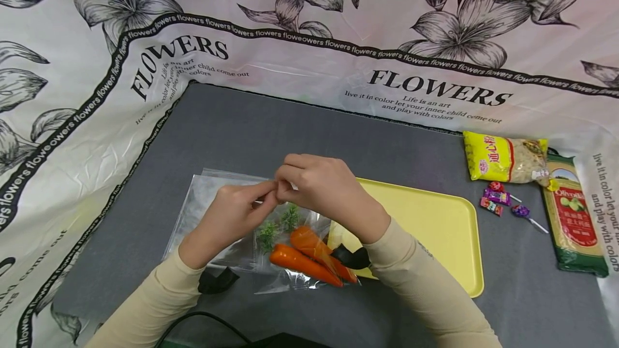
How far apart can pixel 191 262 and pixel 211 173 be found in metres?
0.27

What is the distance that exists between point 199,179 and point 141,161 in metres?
0.14

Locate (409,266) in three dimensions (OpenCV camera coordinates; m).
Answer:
(0.125, 0.121, 0.280)

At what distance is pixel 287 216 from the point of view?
420 millimetres

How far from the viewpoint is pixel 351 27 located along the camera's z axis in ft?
1.41

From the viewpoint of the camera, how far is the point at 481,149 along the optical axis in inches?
21.82

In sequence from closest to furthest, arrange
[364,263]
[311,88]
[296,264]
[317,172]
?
[317,172], [364,263], [296,264], [311,88]

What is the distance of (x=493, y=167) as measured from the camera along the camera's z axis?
1.763 ft

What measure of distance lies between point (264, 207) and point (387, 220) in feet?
0.53

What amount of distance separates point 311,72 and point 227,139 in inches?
10.35

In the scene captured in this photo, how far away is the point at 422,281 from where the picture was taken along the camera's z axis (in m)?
0.28

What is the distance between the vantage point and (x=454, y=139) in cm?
59.8

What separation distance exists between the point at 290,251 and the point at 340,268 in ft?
0.31

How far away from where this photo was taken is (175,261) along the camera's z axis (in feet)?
0.98

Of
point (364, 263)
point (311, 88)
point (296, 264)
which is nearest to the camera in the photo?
point (364, 263)

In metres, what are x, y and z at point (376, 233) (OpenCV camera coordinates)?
(0.087, 0.079, 0.283)

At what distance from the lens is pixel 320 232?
0.42m

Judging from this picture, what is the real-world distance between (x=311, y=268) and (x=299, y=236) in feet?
0.21

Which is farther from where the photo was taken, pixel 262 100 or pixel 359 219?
pixel 262 100

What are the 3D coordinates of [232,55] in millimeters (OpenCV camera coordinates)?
(-163, -299, 534)

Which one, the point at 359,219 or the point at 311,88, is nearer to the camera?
the point at 359,219

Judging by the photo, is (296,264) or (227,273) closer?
(227,273)

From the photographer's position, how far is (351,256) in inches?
13.65
